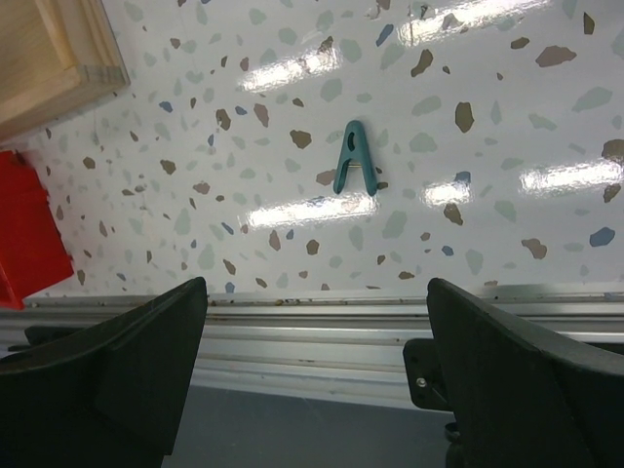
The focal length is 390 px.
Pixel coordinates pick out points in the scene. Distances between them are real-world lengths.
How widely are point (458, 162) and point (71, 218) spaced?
0.46 m

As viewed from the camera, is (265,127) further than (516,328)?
Yes

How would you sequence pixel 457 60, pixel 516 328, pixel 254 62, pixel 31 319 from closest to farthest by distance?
pixel 516 328, pixel 457 60, pixel 254 62, pixel 31 319

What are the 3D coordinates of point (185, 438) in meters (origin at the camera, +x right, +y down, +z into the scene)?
(-0.192, 0.284, 0.545)

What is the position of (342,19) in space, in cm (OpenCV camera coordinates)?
(1.7, -16.0, 27.5)

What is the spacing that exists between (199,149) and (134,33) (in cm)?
11.8

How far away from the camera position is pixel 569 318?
11.43 inches

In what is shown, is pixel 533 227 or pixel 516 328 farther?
pixel 533 227

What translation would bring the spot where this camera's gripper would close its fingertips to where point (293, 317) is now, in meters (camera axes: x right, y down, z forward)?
(-0.025, 0.062, 0.245)

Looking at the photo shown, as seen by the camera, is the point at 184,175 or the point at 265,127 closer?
the point at 265,127

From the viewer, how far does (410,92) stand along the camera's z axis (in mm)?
275

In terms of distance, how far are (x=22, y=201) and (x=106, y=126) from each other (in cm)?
15.9

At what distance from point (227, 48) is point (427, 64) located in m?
0.17

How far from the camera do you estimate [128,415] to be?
88 mm

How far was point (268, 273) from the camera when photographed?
0.39 meters

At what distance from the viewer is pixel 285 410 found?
0.44 m

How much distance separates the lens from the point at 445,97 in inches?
10.53

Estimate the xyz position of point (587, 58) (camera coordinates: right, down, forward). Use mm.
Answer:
(163, -110, 230)

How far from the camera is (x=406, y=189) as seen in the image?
11.88 inches

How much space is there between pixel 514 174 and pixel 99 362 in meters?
0.27

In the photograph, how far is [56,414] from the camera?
64 millimetres

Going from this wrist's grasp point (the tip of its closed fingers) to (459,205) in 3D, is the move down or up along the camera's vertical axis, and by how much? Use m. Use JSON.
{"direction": "up", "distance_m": 0.044}

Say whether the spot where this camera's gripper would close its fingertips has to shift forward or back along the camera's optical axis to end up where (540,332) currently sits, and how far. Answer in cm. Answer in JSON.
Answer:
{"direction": "back", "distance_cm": 6.0}

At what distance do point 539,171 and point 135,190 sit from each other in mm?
386

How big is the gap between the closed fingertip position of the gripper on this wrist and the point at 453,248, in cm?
18.8

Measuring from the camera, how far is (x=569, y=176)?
255mm

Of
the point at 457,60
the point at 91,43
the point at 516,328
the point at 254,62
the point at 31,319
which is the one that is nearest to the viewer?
the point at 516,328
